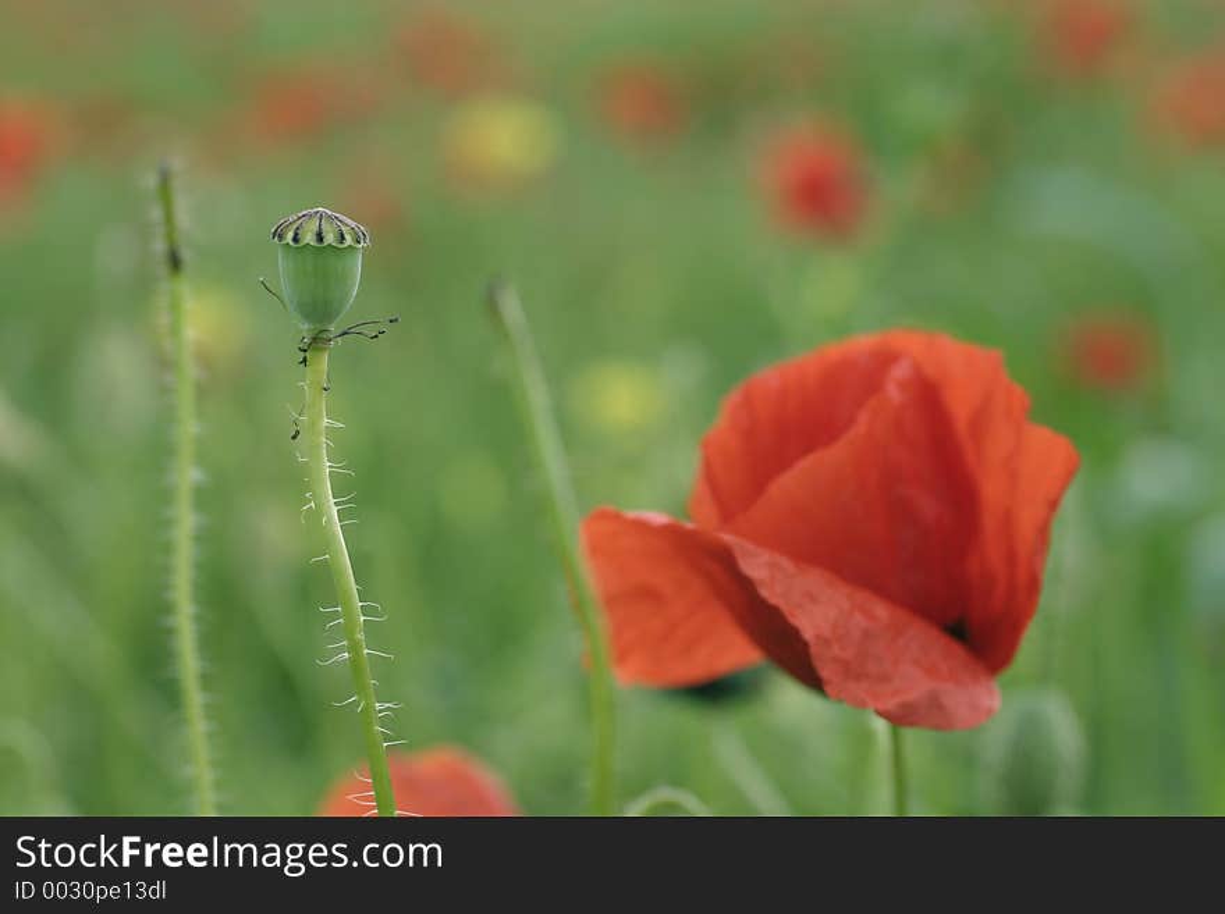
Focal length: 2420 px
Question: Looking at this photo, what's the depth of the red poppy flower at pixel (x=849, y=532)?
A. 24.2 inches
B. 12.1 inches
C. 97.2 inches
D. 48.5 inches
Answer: B

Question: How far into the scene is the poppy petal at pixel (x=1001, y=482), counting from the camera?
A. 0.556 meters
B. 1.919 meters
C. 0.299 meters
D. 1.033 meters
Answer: C

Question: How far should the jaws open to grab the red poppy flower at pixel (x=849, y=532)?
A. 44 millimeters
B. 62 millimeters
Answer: B

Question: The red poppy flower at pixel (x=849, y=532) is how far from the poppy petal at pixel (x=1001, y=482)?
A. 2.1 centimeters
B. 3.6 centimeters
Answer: A

